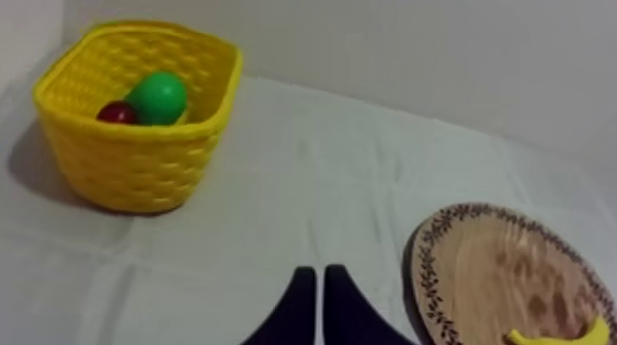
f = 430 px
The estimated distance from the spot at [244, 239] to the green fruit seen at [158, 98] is 0.18 m.
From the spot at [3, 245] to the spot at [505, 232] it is 0.54 m.
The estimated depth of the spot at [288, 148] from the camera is 0.52 m.
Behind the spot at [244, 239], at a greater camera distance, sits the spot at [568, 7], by 0.19 m.
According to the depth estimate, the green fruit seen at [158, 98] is 0.43 m from the camera.
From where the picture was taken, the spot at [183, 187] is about 0.37 m away.
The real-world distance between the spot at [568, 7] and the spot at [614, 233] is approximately 0.38 m.
